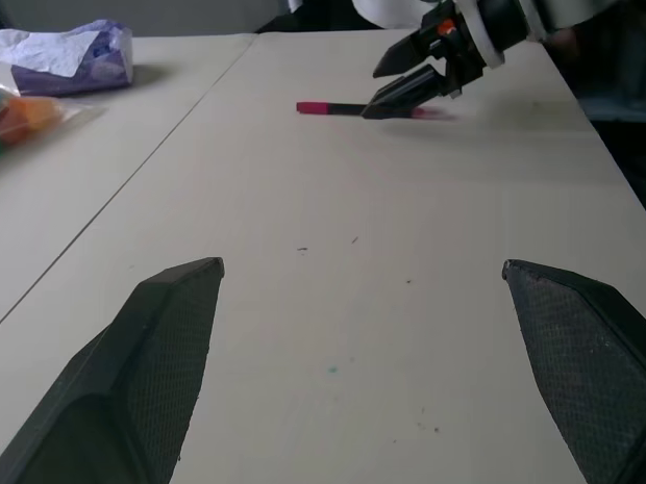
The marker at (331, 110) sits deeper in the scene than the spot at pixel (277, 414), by 20 centimeters.
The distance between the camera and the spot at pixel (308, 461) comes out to 16 centimeters.
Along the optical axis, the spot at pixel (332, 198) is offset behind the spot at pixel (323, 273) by 5 centimeters.
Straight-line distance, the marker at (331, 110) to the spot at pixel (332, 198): 13 centimeters.
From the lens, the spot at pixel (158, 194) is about 31 centimeters away.
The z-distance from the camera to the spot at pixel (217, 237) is 26 centimeters.
